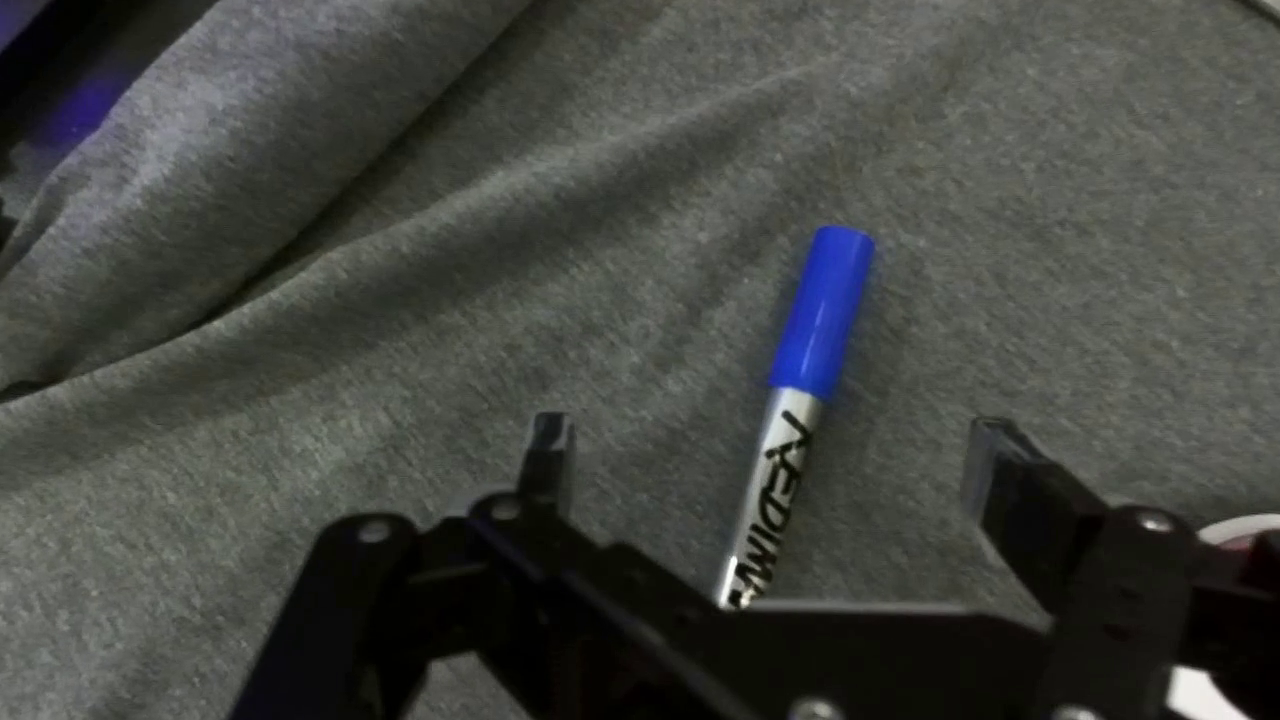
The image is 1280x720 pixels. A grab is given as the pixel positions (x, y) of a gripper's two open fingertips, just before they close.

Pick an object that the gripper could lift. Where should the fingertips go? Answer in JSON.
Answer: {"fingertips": [[721, 389], [860, 433]]}

